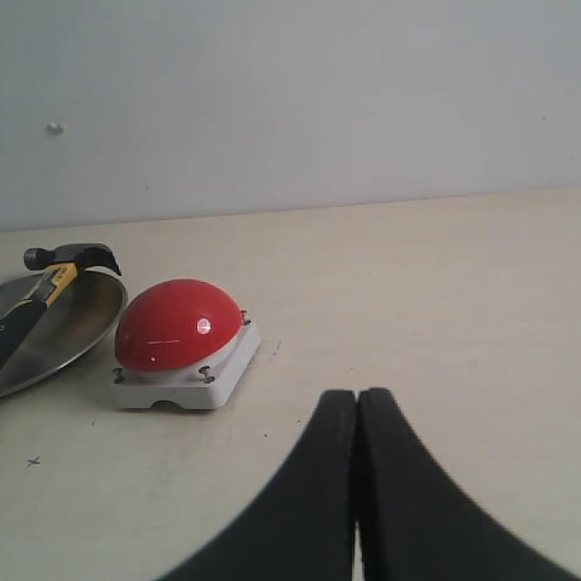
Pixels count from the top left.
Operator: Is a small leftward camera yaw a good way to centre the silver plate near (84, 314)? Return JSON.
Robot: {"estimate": "yes"}
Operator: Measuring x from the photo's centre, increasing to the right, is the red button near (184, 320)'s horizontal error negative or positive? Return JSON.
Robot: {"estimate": "negative"}
